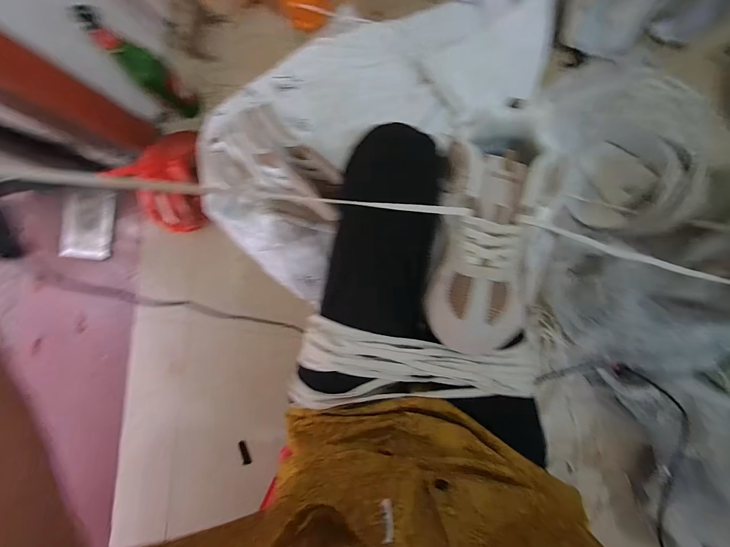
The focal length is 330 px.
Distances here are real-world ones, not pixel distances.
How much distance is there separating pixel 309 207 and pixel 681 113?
2.346ft

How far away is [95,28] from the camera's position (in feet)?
1.923

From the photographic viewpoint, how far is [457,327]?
0.356 meters

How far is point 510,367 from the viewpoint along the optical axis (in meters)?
0.376

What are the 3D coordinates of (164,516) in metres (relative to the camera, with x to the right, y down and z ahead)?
(-0.458, 0.555, 0.761)

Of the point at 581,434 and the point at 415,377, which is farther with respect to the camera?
the point at 581,434

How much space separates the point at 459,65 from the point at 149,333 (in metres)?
0.922

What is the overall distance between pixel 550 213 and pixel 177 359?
33.09 inches

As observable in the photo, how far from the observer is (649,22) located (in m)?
0.640

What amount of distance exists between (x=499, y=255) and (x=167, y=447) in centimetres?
87.5

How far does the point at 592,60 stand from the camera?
2.255 feet

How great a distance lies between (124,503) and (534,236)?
1.010 meters

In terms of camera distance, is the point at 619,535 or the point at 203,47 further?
the point at 203,47

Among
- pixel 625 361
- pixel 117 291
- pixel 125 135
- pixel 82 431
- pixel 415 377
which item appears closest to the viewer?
pixel 117 291

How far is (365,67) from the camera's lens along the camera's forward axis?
0.685m

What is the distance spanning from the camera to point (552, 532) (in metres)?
0.287

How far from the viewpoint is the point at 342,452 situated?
34.3 centimetres

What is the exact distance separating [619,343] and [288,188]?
27.18 inches

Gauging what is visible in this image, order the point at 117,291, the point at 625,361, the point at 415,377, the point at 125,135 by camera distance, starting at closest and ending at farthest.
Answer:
the point at 117,291 < the point at 415,377 < the point at 625,361 < the point at 125,135

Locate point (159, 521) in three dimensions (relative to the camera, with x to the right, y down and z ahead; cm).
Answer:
(-46.7, 56.5, 75.7)

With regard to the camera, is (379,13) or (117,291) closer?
(117,291)

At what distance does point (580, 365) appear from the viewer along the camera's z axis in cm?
69.1

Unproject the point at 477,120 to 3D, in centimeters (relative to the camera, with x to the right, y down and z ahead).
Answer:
(12.7, -17.4, 37.7)
